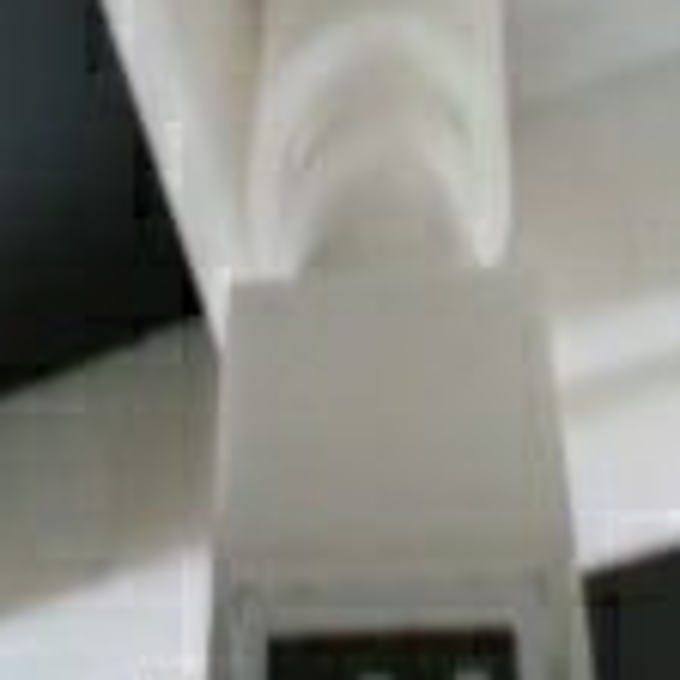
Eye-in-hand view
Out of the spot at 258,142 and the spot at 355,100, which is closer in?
The spot at 355,100.
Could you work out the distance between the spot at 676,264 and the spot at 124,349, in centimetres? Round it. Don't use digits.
Ten centimetres.
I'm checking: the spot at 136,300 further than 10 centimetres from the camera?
Yes.
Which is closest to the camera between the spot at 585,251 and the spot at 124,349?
The spot at 585,251.
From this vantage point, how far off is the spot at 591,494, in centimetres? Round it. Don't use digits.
Fifteen centimetres.
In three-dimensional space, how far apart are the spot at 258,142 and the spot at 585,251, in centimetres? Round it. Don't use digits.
Five centimetres.
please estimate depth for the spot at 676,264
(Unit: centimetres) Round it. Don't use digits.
Thirteen centimetres.
